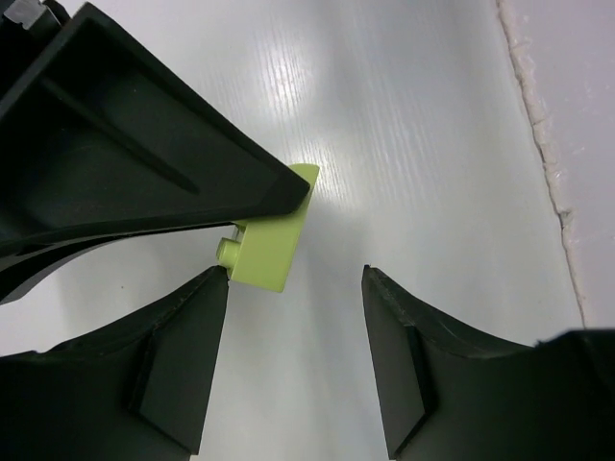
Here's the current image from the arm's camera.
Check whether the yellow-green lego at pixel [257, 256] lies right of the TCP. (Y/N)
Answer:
N
